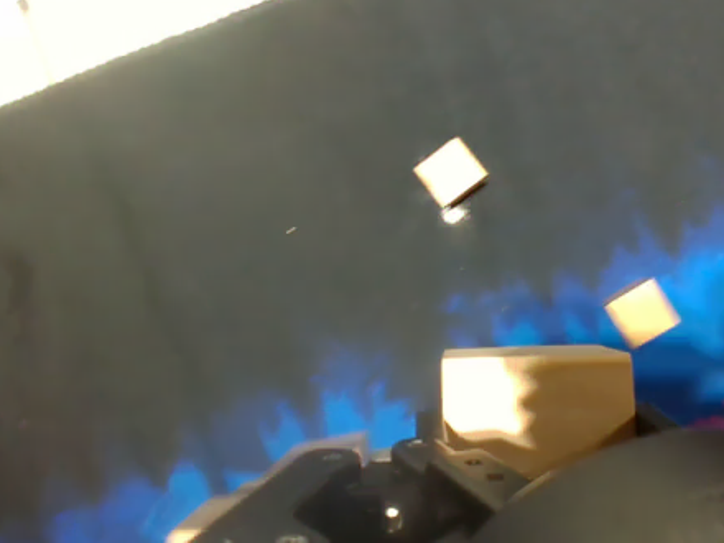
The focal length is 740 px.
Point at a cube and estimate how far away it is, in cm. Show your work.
Location: (640, 311)
Edge pixels: (626, 288), (656, 336)
Size in pixels = sqrt((656 - 626)**2 + (336 - 288)**2) = 57 px
Real size ~ 3.2 cm
Distance from the camera = focal length * real size / size in pixels = 740 * 3.2 / 57 = 41.5 cm
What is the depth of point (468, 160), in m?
0.45
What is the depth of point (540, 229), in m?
0.47
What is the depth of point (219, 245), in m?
0.49
